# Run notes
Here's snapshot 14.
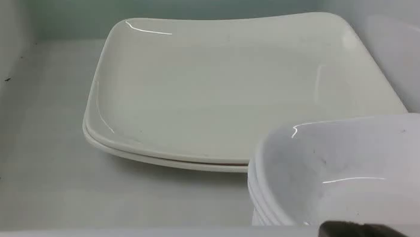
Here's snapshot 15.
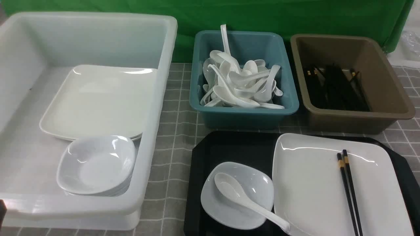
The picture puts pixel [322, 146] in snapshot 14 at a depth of 12.0 in.
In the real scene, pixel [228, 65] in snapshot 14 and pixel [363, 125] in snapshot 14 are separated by 7.9 in, point to point.
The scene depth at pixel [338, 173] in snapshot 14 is 11.7 in.
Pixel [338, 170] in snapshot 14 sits 11.8 in from the camera.
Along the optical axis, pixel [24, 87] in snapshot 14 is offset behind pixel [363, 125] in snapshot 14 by 7.0 in.
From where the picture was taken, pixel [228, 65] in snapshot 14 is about 19.5 in away.
